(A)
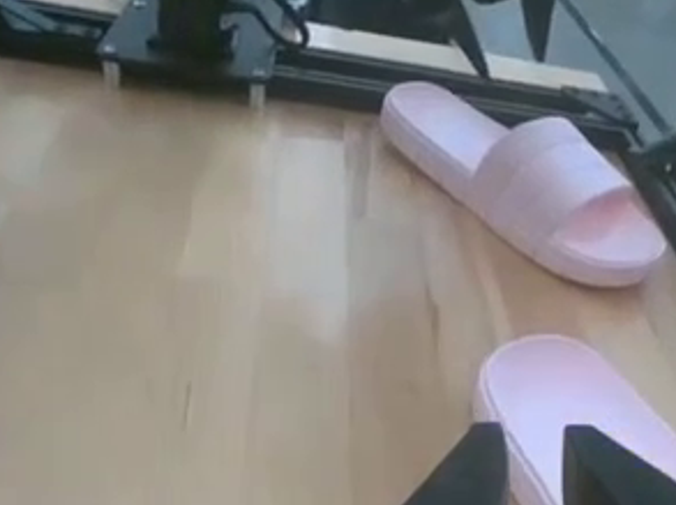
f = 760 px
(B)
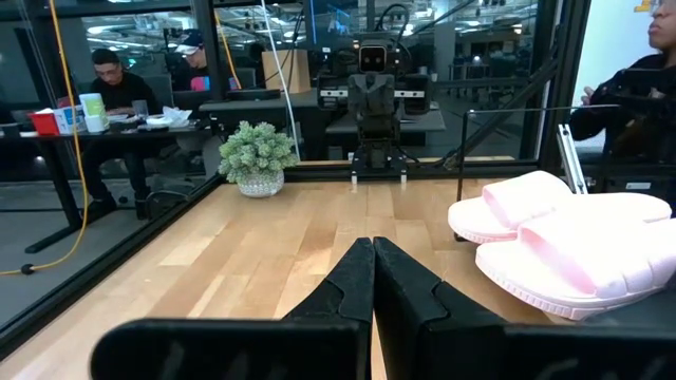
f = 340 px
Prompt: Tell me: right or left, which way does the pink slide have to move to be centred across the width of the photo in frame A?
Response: Left

